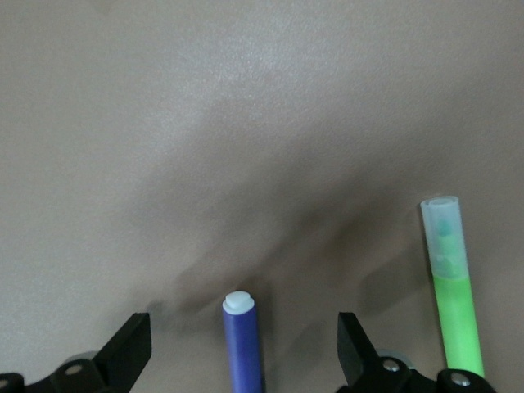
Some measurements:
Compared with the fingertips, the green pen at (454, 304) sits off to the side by 0.099 metres to the right.
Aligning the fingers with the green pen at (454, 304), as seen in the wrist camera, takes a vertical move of 0.015 metres up.
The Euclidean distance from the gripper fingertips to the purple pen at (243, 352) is 0.016 metres.
